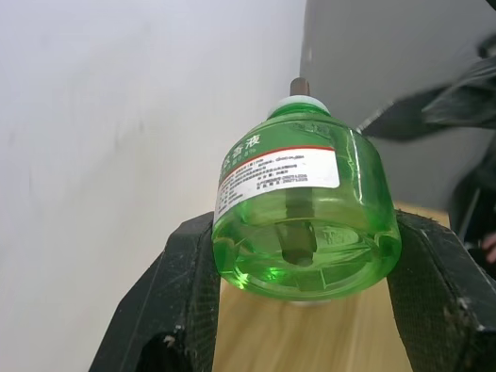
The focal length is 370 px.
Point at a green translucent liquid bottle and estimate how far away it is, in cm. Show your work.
Location: (272, 252)
Edges: (215, 219), (385, 181)
Span in the image = sqrt((385 - 215)**2 + (219 - 181)**2) = 174 px
Physical span ~ 3.8 cm
Distance = focal length * physical span / span in the image = 370 * 3.8 / 174 = 8.1 cm
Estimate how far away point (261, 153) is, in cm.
8.2
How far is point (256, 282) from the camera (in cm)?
9.0
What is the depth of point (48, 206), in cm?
21.7
